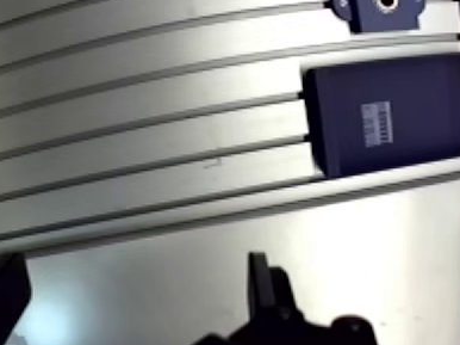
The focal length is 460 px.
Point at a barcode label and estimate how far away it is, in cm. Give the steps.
Location: (375, 111)
Edge pixels: (375, 103), (380, 145)
Apparent size = √((380 - 375)² + (145 - 103)²) = 42 px
Real size ≈ 4.9 cm
Depth = focal length × real size / apparent size = 460 × 4.9 / 42 = 53.7 cm
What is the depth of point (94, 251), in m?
0.534
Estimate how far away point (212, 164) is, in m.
0.519
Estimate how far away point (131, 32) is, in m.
0.470
